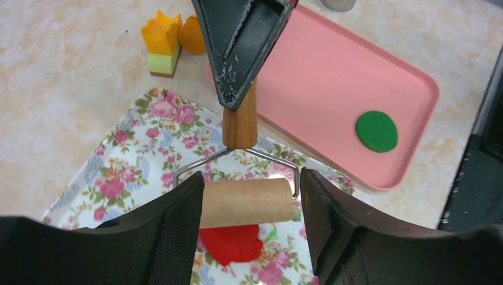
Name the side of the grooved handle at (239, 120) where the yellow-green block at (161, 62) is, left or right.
left
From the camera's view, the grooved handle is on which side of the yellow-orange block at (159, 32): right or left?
right
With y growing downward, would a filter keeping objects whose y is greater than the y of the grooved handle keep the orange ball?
no
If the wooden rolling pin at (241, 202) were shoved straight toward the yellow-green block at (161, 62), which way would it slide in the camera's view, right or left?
left
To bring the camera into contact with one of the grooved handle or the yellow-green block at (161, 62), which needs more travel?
the yellow-green block
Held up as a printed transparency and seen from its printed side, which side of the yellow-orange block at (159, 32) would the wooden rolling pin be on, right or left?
right
